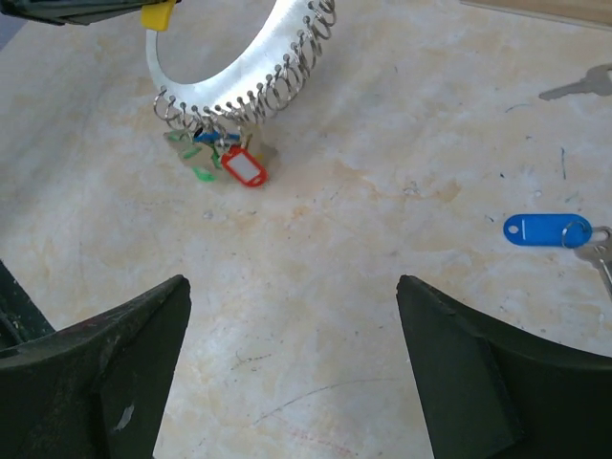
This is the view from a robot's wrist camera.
- If the small blue-capped key at (x=551, y=229) and the red plastic tag at (x=239, y=162) were packed in a box in reverse order from how the photo shows them, which side would the red plastic tag at (x=239, y=162) be on, right or left?
- right
- If this photo were mirrored by mistake, on which side of the red plastic tag at (x=239, y=162) would the small blue-capped key at (x=551, y=229) appear, right or left?
- left
